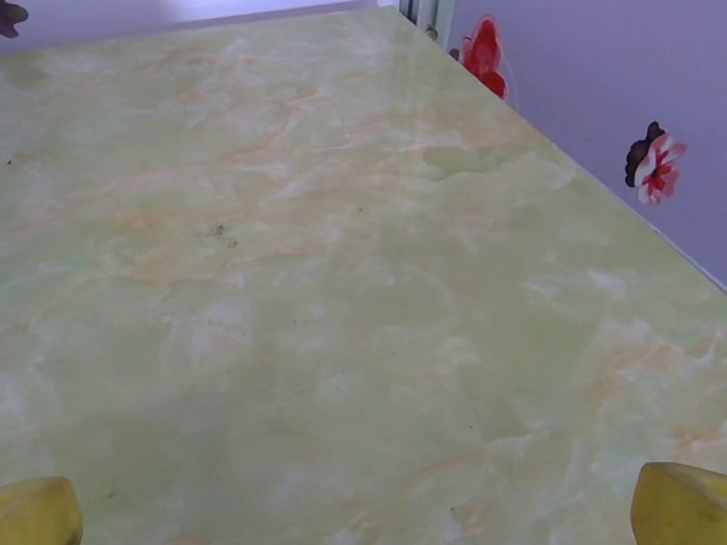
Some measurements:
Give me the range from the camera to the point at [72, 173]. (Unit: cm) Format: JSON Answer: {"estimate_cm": 26.8}
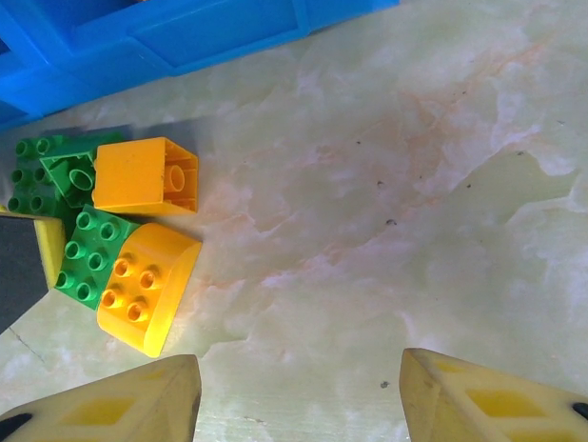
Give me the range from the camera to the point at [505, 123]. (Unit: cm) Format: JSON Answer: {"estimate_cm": 16.4}
